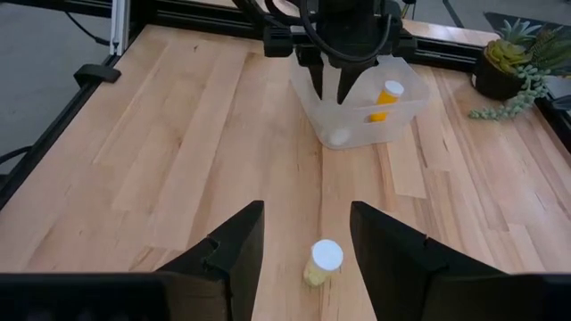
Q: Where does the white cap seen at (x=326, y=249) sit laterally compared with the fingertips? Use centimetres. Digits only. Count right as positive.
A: +2.5
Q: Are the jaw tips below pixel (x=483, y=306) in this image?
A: no
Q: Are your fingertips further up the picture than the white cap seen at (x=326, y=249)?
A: yes
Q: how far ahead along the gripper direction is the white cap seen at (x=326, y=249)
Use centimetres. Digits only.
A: 10.6
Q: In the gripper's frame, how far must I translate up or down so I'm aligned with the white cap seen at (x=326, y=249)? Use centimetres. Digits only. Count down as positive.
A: +9.8
